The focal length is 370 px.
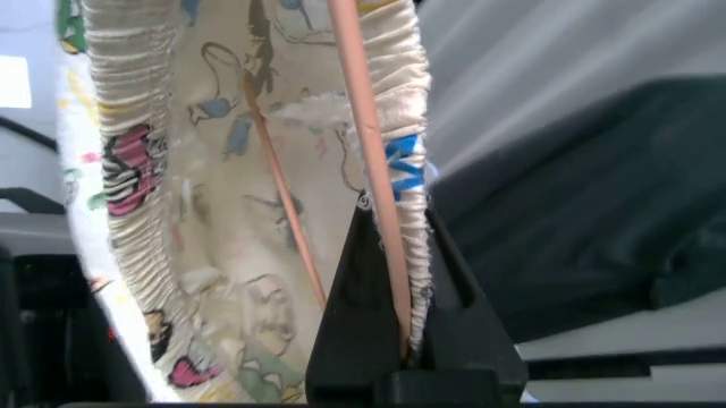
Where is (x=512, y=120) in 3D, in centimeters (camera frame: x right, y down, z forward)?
(50.8, -27.9, 121.6)

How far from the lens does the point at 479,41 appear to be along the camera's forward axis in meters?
1.28

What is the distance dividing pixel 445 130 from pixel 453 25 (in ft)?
1.26

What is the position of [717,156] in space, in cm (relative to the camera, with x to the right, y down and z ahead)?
(40.1, -5.3, 40.4)

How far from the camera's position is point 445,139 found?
1459 millimetres

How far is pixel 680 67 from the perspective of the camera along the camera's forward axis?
2.814ft

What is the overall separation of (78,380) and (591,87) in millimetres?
1337

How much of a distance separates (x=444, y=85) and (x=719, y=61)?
2.642ft

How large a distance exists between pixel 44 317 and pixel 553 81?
4.410 ft

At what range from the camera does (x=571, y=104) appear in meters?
1.05

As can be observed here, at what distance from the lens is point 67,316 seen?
63.0cm

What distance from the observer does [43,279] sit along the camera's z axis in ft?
2.03

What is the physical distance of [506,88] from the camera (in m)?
1.23

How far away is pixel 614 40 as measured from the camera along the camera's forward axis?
0.95 meters

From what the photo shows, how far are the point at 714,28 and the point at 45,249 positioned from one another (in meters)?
1.41

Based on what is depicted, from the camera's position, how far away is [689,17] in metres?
0.83

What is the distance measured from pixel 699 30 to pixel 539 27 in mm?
392

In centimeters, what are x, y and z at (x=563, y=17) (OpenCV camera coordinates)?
(59.0, -54.2, 104.7)
